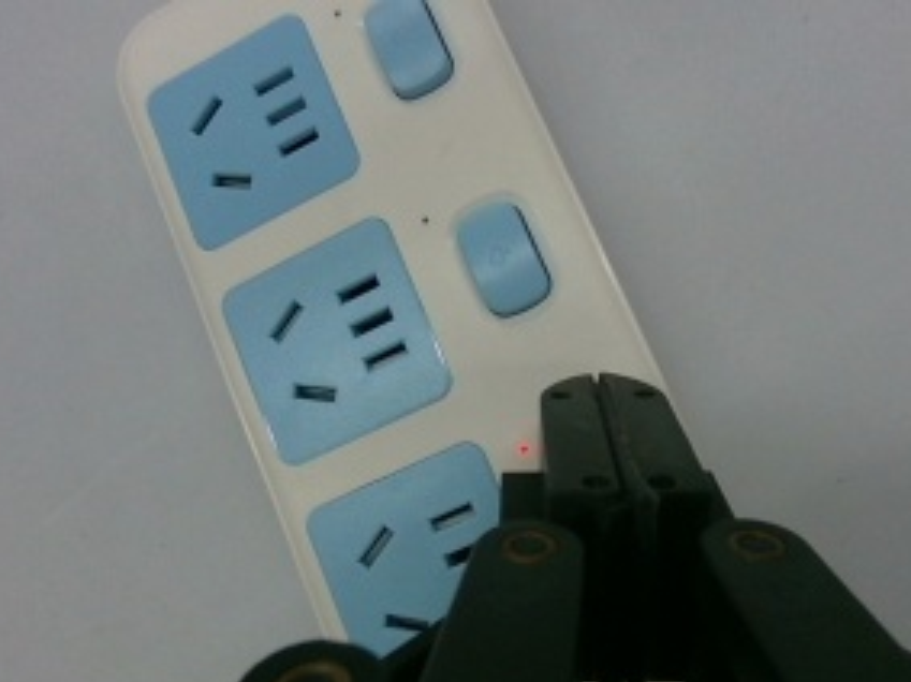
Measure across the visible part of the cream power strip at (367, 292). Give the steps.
Physical size: about 7.0 cm
Endpoints: (216, 352), (582, 208)
Apparent size = sqrt((582 - 216)^2 + (352 - 208)^2) = 393 px
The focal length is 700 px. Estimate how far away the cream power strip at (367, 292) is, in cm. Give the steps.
Distance from the camera = focal length * physical size / apparent size = 700 * 7.0 / 393 = 12.5 cm
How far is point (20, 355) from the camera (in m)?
0.167
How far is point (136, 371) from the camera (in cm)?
16.1
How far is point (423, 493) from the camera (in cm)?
11.6
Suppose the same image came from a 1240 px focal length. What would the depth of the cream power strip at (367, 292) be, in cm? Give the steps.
Distance from the camera = focal length * physical size / apparent size = 1240 * 7.0 / 393 = 22.1 cm
